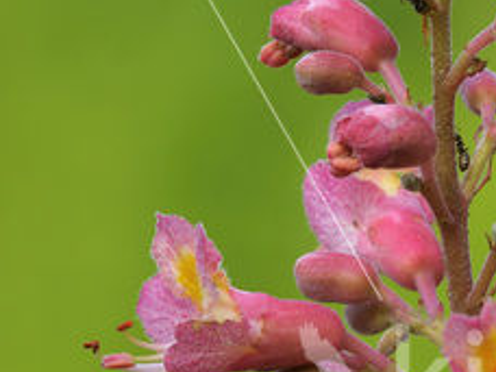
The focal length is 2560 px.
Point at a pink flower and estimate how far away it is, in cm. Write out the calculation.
Location: (218, 323)
Endpoints: (138, 307), (375, 353)
Size in the image = sqrt((375 - 138)^2 + (353 - 307)^2) = 241 px
True size: about 3.3 cm
Depth = focal length * true size / size in the image = 2560 * 3.3 / 241 = 35.1 cm
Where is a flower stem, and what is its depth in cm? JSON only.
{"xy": [447, 144], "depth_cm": 34.3}
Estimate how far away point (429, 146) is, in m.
0.34
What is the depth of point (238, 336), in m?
0.35
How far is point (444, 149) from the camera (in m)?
0.34
